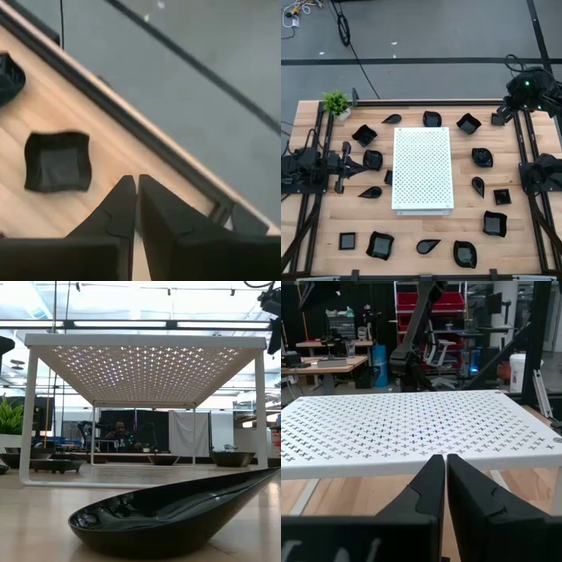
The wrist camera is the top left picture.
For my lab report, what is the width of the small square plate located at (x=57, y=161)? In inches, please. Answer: 3.6 inches.
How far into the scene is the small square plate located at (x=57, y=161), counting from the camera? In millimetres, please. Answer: 381 millimetres.
